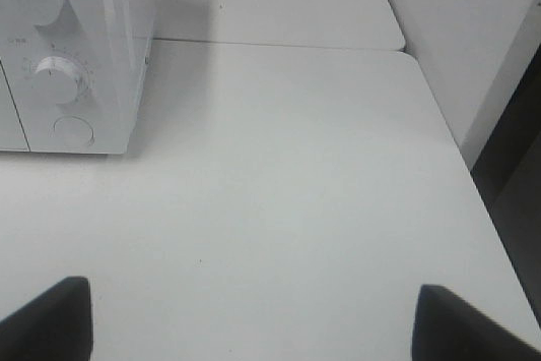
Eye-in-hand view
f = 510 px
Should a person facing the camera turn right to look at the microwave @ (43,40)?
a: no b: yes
b
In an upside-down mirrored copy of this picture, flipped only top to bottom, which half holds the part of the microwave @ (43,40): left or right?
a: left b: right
a
